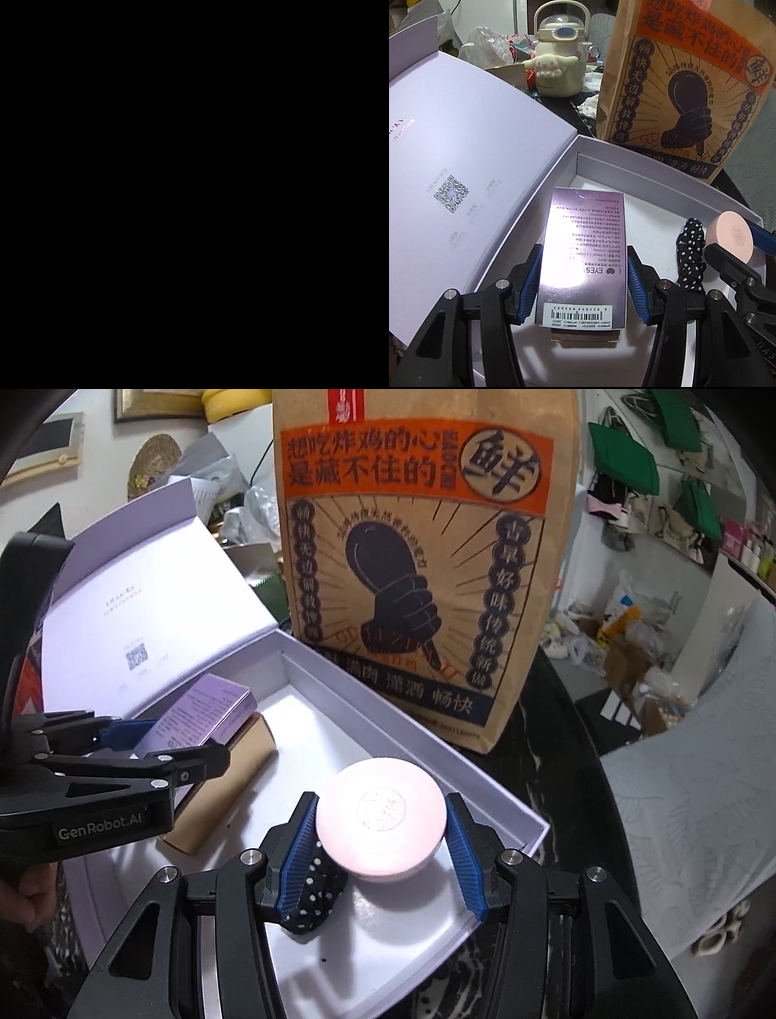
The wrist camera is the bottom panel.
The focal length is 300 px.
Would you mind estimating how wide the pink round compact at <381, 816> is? Approximately 0.047 m.
